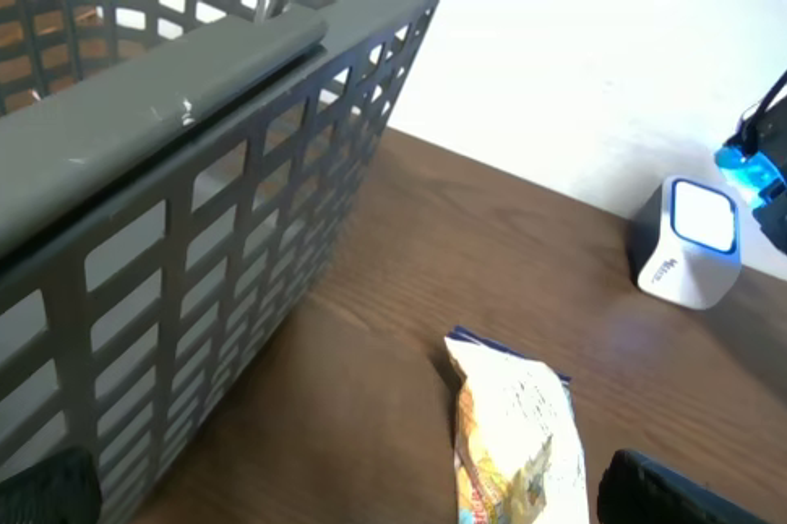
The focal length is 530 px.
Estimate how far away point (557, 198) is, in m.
0.645
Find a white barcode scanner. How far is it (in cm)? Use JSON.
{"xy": [683, 237], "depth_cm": 52.5}
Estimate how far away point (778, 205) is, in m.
0.405
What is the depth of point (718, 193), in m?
0.560
